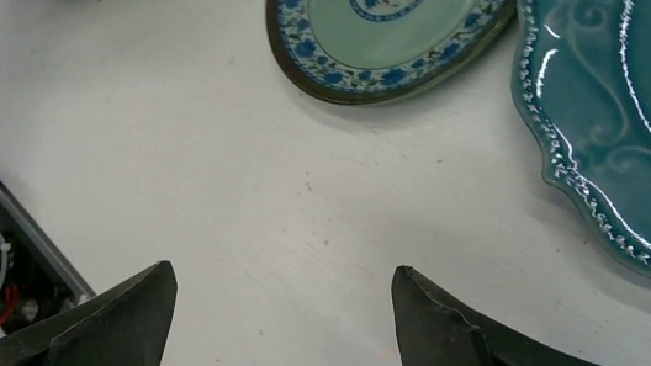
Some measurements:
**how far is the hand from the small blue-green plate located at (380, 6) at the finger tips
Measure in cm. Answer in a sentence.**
I estimate 17.6 centimeters.

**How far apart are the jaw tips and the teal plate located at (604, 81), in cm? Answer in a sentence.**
It's 14.0 centimeters.

